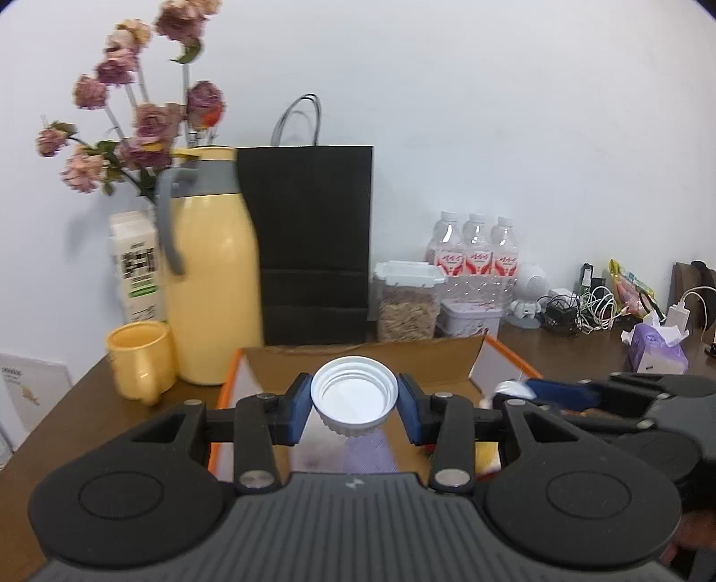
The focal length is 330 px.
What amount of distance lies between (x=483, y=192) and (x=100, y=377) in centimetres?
77.9

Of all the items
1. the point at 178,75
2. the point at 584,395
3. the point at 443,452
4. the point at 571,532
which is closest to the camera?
the point at 571,532

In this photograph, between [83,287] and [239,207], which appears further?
[83,287]

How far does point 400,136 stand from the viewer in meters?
0.587

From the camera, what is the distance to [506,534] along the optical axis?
1.66 inches

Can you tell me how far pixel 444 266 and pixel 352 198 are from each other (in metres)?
0.226

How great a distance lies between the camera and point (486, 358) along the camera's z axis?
42.5 centimetres

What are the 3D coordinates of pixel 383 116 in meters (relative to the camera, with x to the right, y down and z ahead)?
(0.052, -0.351, 0.572)

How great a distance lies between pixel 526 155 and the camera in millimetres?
613

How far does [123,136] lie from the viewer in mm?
520

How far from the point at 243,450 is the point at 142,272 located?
496mm

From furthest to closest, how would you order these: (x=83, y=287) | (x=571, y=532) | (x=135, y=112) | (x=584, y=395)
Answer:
1. (x=83, y=287)
2. (x=135, y=112)
3. (x=584, y=395)
4. (x=571, y=532)

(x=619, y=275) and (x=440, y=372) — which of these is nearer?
(x=440, y=372)

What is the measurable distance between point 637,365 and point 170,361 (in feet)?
2.460

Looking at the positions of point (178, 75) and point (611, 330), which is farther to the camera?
point (611, 330)

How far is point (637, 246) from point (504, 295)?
52.9 centimetres

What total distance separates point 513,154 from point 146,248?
0.725 m

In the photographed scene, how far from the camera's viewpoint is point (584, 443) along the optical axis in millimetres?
62

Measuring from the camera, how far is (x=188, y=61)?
292mm

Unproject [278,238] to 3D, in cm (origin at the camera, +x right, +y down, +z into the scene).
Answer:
(-12.4, -9.8, 52.1)

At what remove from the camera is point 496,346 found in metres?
0.409

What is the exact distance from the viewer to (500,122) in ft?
1.931

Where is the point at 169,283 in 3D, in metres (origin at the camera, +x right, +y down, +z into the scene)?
(-0.237, -0.021, 0.379)
